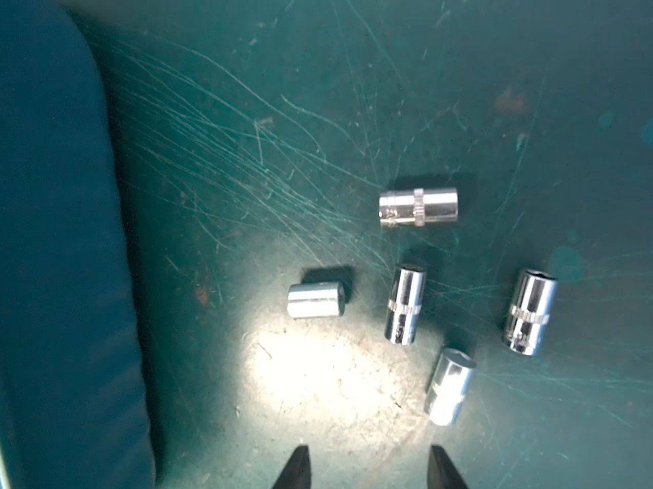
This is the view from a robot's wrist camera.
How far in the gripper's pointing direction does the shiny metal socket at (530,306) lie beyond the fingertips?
3.9 centimeters
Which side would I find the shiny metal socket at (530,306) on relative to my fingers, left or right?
Right
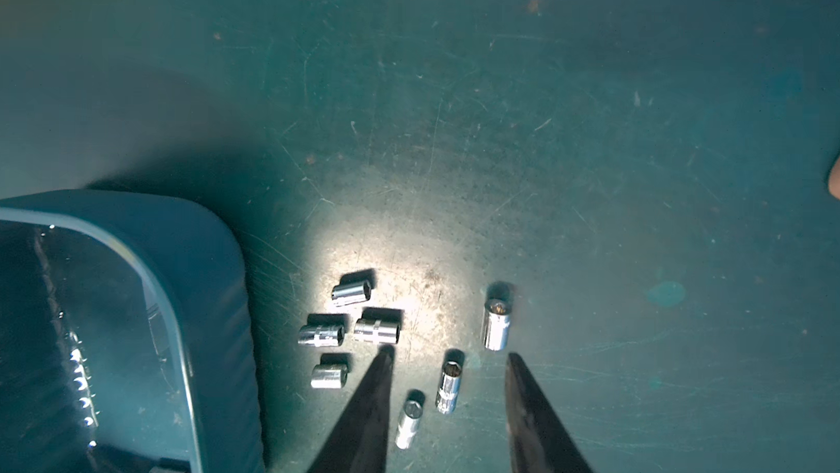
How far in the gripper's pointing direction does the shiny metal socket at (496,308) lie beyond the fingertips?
8.8 centimeters
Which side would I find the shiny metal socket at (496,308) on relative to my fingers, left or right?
Right
